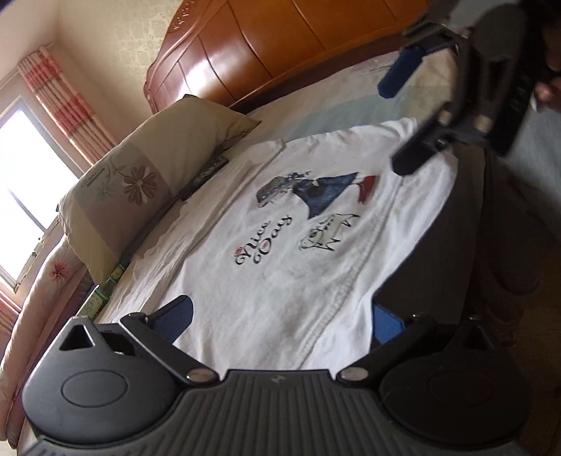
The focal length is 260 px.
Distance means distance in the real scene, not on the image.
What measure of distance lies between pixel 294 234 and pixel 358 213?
6.9 cm

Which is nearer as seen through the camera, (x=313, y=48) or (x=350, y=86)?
(x=350, y=86)

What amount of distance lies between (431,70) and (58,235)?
9.180 feet

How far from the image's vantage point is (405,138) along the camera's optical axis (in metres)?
0.26

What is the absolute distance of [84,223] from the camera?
0.58 meters

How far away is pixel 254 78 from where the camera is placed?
2.941ft

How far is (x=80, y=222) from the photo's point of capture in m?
0.58

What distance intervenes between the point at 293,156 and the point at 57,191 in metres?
2.69

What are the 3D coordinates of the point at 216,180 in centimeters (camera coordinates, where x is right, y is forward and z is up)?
(-13.3, 54.5, 12.2)

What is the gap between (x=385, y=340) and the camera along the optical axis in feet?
0.36

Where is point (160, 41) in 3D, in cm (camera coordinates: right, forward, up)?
(-70.2, 112.2, 117.1)

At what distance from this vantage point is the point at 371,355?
0.226 feet

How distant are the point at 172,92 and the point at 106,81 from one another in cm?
120.0

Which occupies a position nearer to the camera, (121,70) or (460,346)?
(460,346)

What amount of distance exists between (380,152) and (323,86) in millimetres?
453

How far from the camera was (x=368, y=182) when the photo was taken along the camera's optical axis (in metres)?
0.25

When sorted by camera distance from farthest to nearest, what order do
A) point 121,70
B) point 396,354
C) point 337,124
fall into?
point 121,70 > point 337,124 > point 396,354

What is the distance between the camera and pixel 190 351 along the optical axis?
22.6 cm

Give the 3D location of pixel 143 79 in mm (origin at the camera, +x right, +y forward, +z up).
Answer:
(-996, 1497, 1170)

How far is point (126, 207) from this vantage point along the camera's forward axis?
608 millimetres

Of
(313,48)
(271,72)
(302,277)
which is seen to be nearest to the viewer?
(302,277)

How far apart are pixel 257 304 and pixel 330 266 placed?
0.07 metres

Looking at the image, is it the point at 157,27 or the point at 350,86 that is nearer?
the point at 350,86
